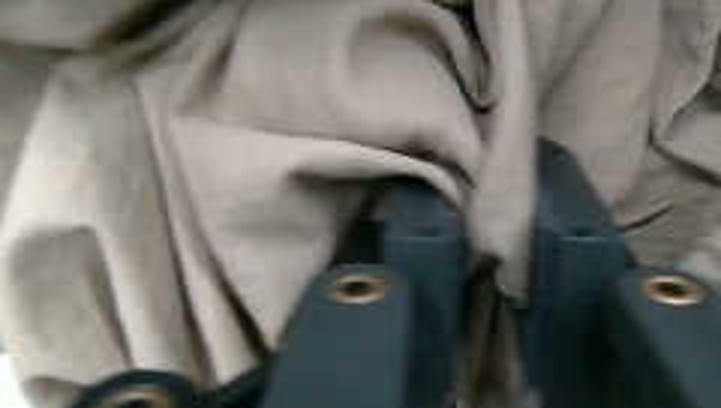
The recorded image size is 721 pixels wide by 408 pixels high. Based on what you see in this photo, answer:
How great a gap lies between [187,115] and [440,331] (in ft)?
0.156

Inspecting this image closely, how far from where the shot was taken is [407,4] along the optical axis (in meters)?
0.086

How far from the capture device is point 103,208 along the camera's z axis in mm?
96

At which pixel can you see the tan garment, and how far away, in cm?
(280, 43), 9.0 cm

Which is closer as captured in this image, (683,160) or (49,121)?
(49,121)

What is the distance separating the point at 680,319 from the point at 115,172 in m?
0.077

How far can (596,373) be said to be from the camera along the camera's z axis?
0.077 metres

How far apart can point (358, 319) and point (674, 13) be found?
0.100 m

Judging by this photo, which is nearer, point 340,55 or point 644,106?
point 340,55

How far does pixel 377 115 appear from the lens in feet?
0.281

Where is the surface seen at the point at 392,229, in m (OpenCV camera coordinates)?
(0.004, 0.003, 0.078)

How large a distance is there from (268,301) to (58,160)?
3.6 cm

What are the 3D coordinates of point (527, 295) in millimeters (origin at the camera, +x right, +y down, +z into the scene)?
(21, 12, 83)

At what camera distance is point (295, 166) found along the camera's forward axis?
8.7 centimetres

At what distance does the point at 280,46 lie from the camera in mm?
90

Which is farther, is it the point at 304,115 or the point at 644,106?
the point at 644,106

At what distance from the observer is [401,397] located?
0.056 meters

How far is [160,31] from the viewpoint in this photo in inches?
3.90
